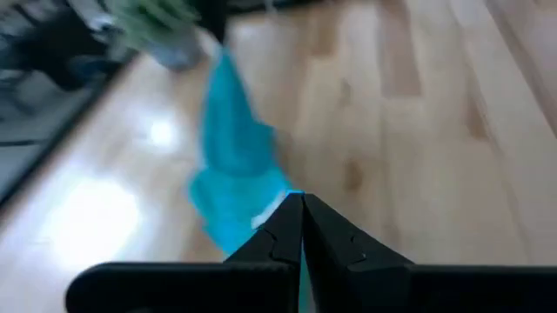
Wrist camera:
Q: Who's farther from the camera here, the spot at pixel <493, 124> or the spot at pixel <86, 110>?
A: the spot at pixel <86, 110>
Q: Check whether the distance from the camera to the spot at pixel <57, 16> is below 100cm. Return a boolean.
A: false
Q: Which is the more distant of the spot at pixel <430, 127> and the spot at pixel <414, 226>?
A: the spot at pixel <430, 127>
Q: Please tell me the depth of the spot at pixel <466, 149> as seen from the camera. No need to be exact.
A: 23cm
Q: the spot at pixel <170, 36> further than 20cm from cam
Return a boolean.
A: true
Q: The spot at pixel <493, 124> is how far from the spot at pixel <86, 110>? No need to be exact.
A: 58cm
